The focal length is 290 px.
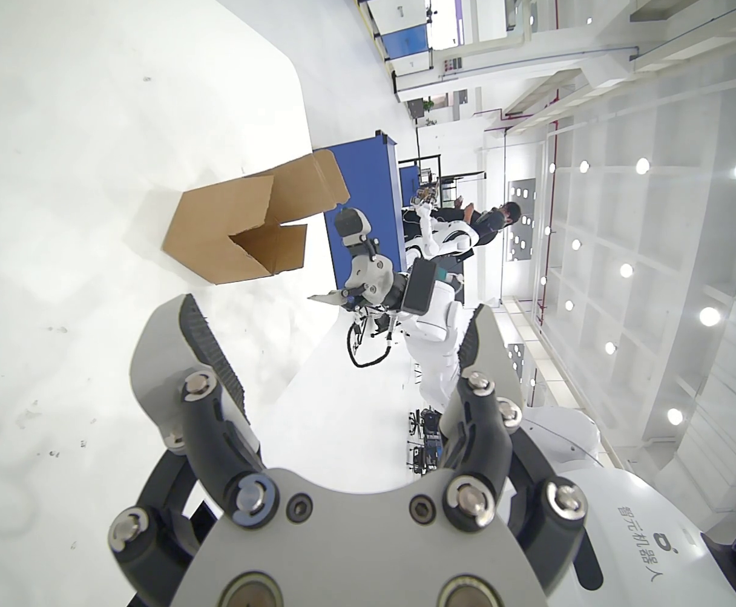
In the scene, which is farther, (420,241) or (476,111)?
(476,111)

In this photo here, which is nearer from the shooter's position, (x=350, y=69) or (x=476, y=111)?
(x=350, y=69)

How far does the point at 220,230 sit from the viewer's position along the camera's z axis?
280mm

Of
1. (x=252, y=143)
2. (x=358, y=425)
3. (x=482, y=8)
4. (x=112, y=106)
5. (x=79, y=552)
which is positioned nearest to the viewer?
(x=79, y=552)

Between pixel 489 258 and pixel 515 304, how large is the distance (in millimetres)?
1415

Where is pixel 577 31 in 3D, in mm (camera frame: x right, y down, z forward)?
(3582, -4652, 4603)

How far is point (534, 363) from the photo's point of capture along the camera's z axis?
23.302 ft

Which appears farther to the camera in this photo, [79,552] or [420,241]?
[420,241]

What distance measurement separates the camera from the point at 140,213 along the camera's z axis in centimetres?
27.0

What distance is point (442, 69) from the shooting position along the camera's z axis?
18.369 ft

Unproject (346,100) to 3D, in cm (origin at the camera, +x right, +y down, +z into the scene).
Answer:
(-25.6, -243.6, 341.4)

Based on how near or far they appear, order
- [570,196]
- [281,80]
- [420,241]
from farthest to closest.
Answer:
[570,196] → [420,241] → [281,80]

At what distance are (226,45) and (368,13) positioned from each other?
5604 millimetres

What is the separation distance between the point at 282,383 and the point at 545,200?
8.491 m

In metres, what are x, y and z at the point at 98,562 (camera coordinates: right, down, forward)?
(-0.221, 0.212, 0.202)

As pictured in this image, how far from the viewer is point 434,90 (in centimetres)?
595.4

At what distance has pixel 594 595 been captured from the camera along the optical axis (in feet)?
0.776

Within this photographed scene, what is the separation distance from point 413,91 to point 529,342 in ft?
20.988

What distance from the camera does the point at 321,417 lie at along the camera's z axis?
8.600 feet

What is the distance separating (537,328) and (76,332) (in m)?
8.531

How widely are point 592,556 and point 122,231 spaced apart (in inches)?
21.83

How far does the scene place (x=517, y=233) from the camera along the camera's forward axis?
7.293m

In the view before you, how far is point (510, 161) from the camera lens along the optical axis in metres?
7.158
